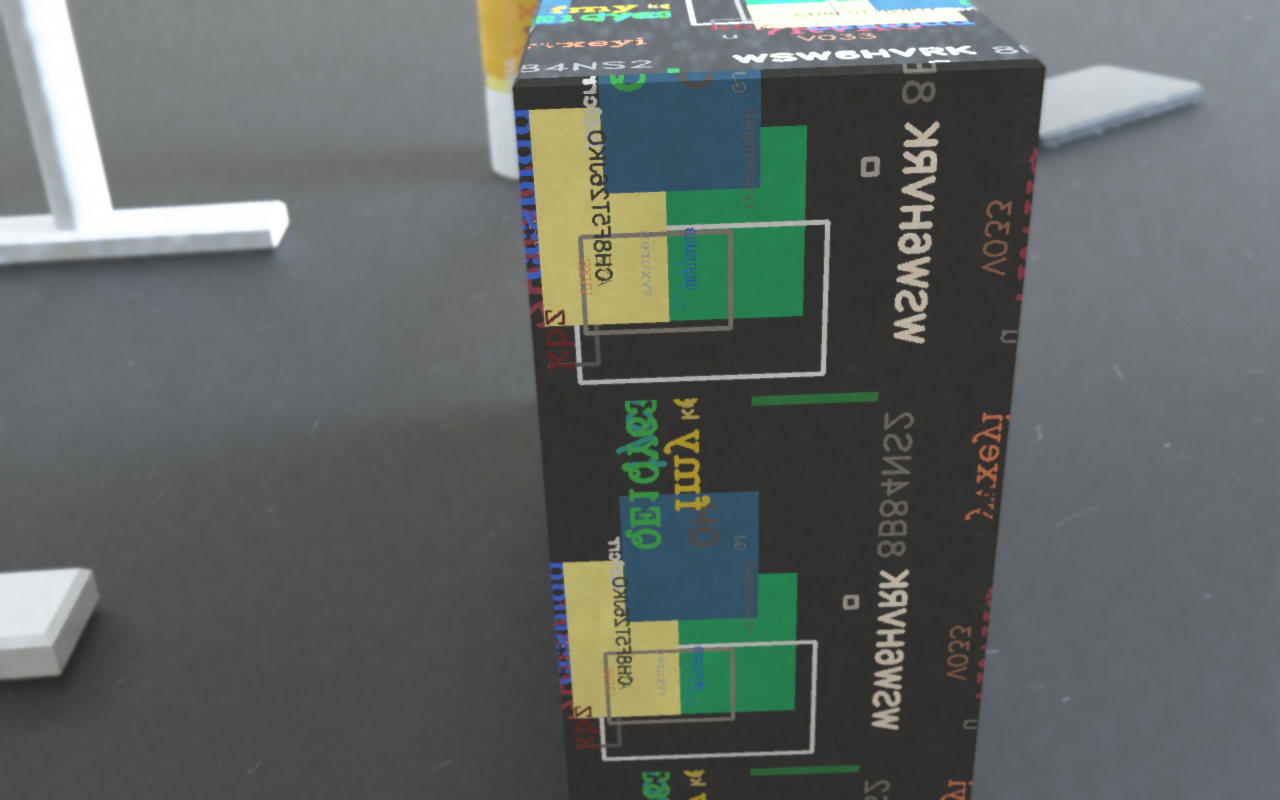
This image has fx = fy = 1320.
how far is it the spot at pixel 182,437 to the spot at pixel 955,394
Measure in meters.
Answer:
~0.298 m
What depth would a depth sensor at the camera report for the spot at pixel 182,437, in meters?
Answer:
~0.405 m
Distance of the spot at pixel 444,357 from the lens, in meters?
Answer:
~0.450 m
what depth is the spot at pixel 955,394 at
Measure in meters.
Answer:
~0.168 m
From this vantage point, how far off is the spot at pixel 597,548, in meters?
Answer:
~0.178 m
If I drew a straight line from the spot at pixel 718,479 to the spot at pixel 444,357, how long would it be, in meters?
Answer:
~0.288 m
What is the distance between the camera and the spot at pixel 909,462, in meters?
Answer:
~0.173 m
